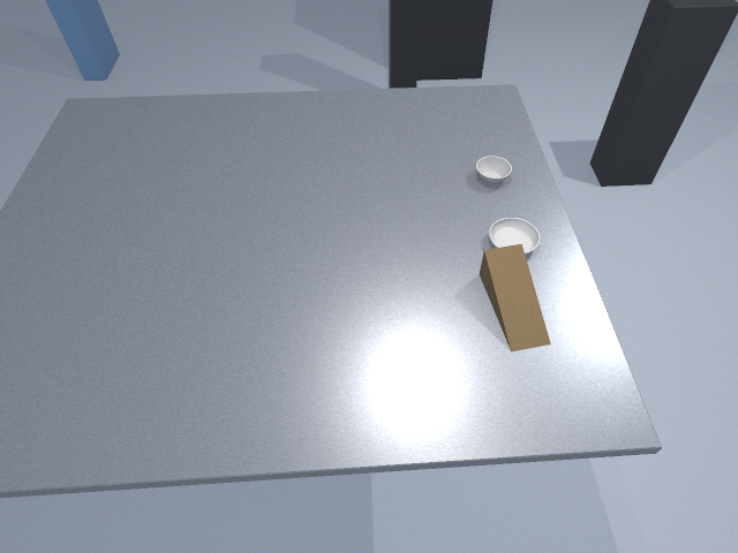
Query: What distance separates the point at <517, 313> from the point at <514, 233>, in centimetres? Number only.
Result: 25.2
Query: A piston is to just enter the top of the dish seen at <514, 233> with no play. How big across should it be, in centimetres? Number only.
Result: 11.0
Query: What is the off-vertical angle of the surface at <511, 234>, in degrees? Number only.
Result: 90
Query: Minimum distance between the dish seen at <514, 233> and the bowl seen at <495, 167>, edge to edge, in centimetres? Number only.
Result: 13.3
